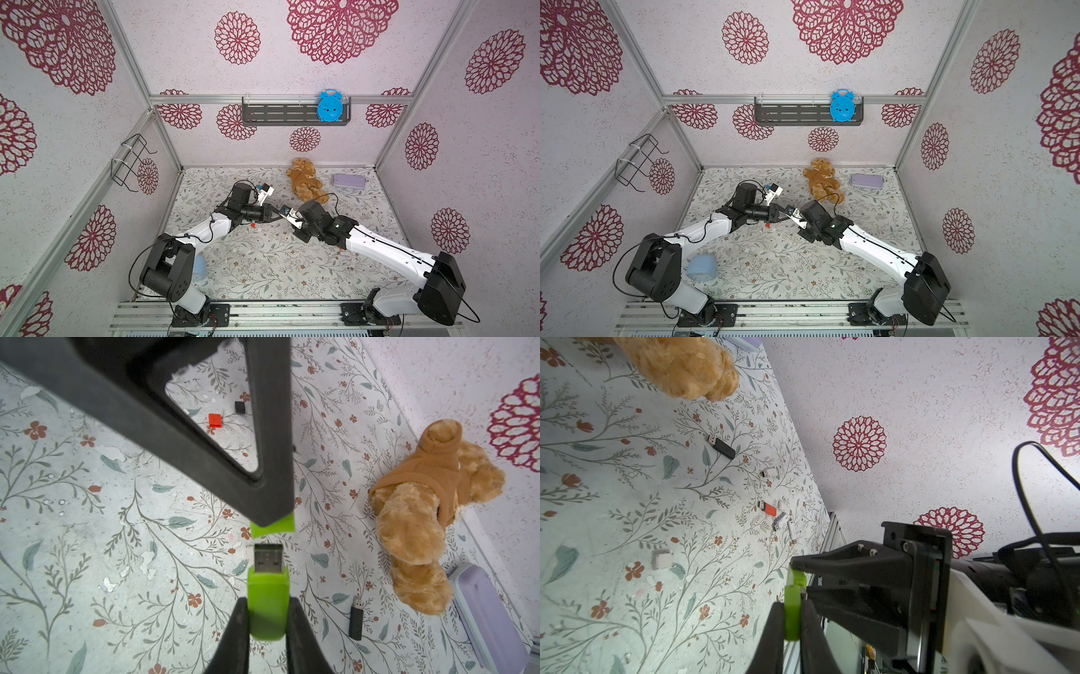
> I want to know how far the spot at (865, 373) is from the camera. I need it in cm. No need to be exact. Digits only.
57
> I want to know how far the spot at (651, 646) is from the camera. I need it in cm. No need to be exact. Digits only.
20
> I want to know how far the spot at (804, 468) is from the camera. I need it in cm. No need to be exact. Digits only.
63
